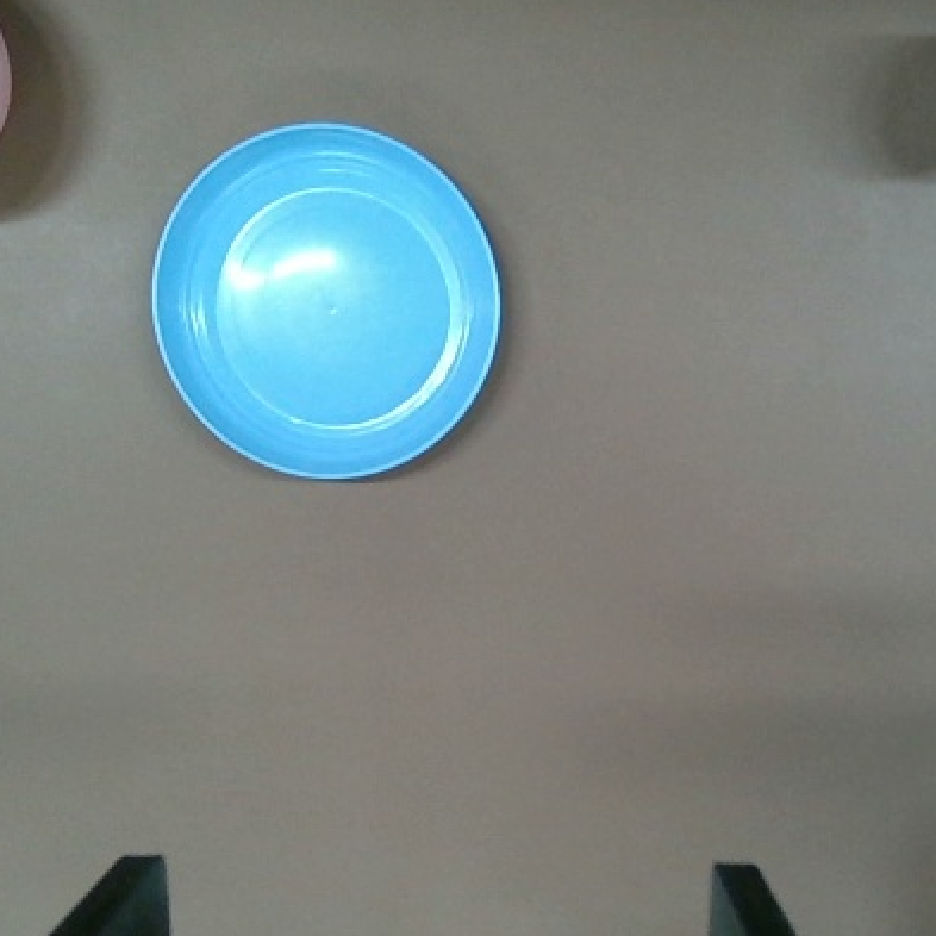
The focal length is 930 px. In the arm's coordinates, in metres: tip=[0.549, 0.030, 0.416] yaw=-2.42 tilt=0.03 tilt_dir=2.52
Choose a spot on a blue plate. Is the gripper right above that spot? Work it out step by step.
Blue plate: pixel (325, 270)
Spot straight below the gripper: (479, 545)
Gap right in the picture ~ -0.089 m
Gap up in the picture ~ 0.166 m
Picture right, in the arm's axes = (cos(yaw), sin(yaw)) = (cos(-2.42), sin(-2.42)) = (-0.751, -0.661)
Picture up, in the arm's axes = (-sin(yaw), cos(yaw)) = (0.661, -0.751)
Move = gap right * picture right + gap up * picture up = -0.089 * (-0.751, -0.661) + 0.166 * (0.661, -0.751) = (0.177, -0.066) m
New position = tip + move = (0.549, 0.030) + (0.177, -0.066) = (0.726, -0.036) m
Distance to move = sqrt(0.177**2 + (-0.066)**2) = 0.189 m
Lined up (within 0.02 m)? 0.189 >= 0.02, so no
